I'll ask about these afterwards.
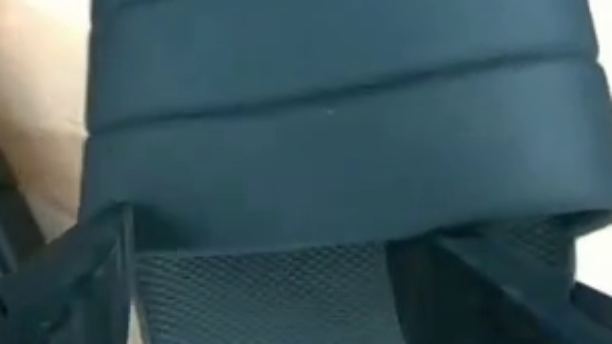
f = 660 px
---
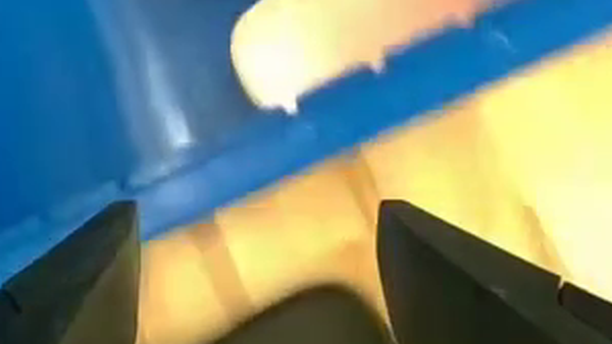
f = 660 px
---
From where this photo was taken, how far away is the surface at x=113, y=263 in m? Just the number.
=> 0.079
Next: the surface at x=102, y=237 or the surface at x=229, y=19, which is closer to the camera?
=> surface at x=102, y=237
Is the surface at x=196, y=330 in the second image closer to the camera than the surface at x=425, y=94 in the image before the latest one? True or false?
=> False.
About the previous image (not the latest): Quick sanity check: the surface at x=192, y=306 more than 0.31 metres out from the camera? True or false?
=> False.
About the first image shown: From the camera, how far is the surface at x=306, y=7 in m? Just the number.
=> 0.108
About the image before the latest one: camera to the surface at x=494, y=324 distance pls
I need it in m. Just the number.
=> 0.081
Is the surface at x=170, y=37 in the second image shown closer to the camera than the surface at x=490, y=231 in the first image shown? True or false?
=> False.
